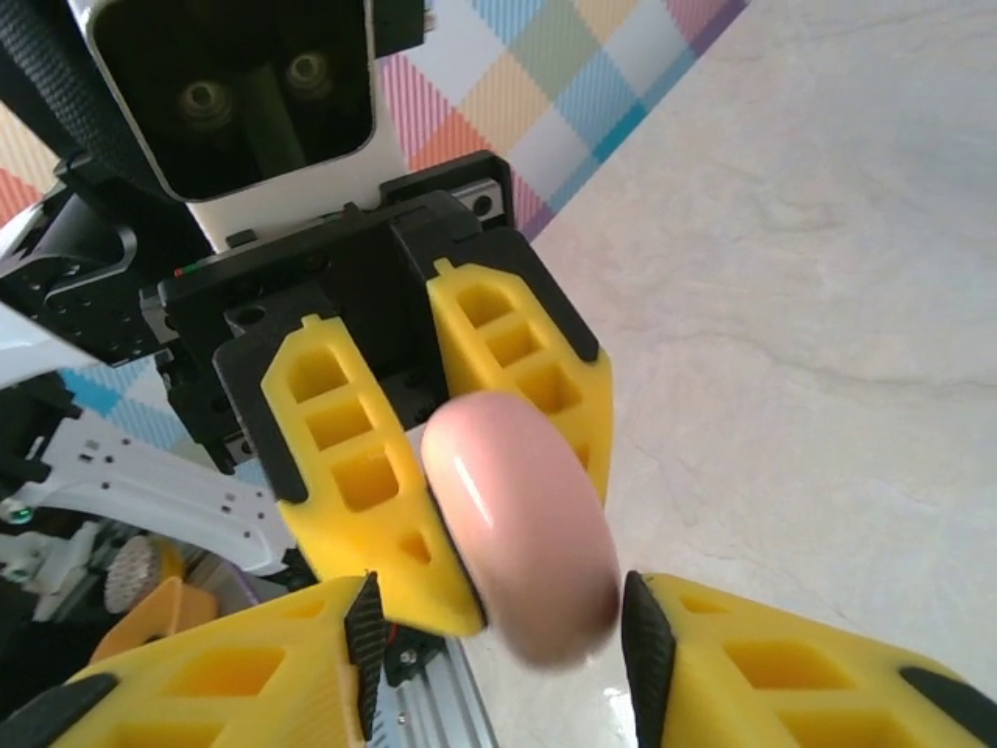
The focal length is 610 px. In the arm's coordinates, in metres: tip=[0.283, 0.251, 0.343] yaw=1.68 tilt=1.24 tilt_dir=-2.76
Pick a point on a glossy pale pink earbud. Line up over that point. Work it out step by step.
Glossy pale pink earbud: at (517, 497)
Where the gripper would land: (500, 607)
Offset right in the picture ≈ 0.010 m
Offset up in the picture ≈ 0.011 m
Picture right, in the arm's axes = (cos(yaw), sin(yaw)) = (cos(1.68), sin(1.68)) = (-0.109, 0.994)
Picture up, in the arm's axes = (-sin(yaw), cos(yaw)) = (-0.994, -0.109)
Move = offset right × picture right + offset up × picture up = 0.010 × (-0.109, 0.994) + 0.011 × (-0.994, -0.109) = (-0.012, 0.009) m
New position = tip + move = (0.283, 0.251) + (-0.012, 0.009) = (0.271, 0.260) m
Length of the move = √((-0.012)² + 0.009²) = 0.015 m
Lined up already (within 0.02 m)? 0.015 < 0.02, so yes
